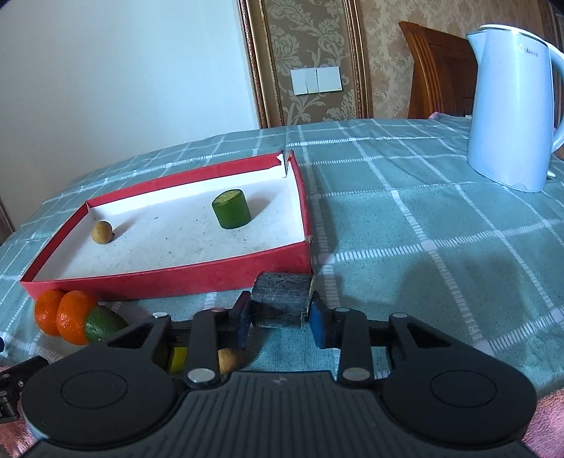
> Find the distance between point (349, 228) and the red box seen at (169, 278). In centimetres, please.
~15.7 cm
> Find the distance between point (476, 274) and point (252, 261). In centimetres, please.
~17.1 cm
> Find the distance between point (266, 45) and point (343, 223). In centimetres, please.
~70.9 cm
> Find the distance between point (273, 53) and point (384, 67). In centimetres, please.
~46.0 cm
> Checking: how far is the red box seen at (169, 278) from my camera right now, in centimetres?
~17.4 cm
> Depth-wise, how much farther is point (384, 67) than point (476, 274), in centimetres?
~66.0 cm
> Point (349, 228): less than 10 cm from camera? True or false?
False
> Compute the depth of point (273, 53) in camera coordinates. In centimetres, please.
~67.8 cm
